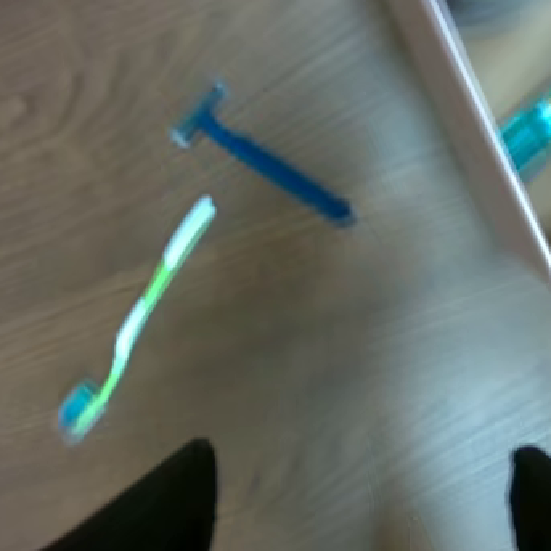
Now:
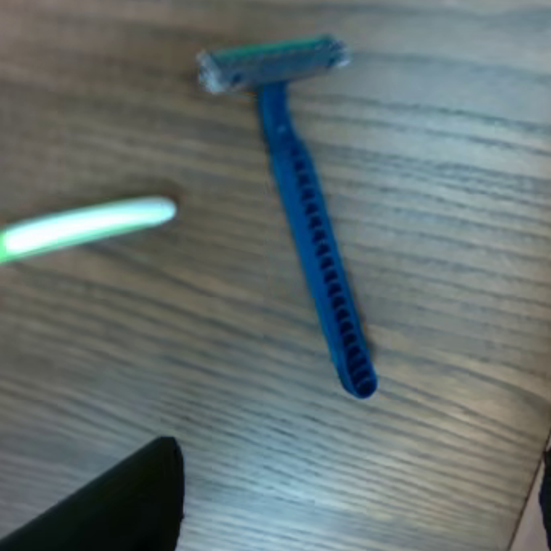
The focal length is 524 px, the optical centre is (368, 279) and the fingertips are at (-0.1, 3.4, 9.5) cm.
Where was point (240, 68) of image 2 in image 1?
[189, 124]
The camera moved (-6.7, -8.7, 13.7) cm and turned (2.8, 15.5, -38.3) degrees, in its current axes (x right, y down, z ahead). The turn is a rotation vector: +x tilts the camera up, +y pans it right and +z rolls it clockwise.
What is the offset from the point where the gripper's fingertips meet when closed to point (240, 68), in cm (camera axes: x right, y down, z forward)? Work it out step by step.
Match in image 1: (189, 124)
Lens distortion: too large to triangulate
Estimated depth ≈ 14.6 cm
Right of the camera = (x - centre x) · depth / focal length = (240 - 368) · 14.6 / 524 = -3.6 cm
Down from the camera = (y - centre y) · depth / focal length = (68 - 279) · 14.6 / 524 = -5.9 cm
Offset = (right, down, depth) - fingertips = (-3.6, -5.9, 14.6) - (-0.1, 3.4, 9.5) = (-3.5, -9.3, 5.1) cm
Between the fingers? no
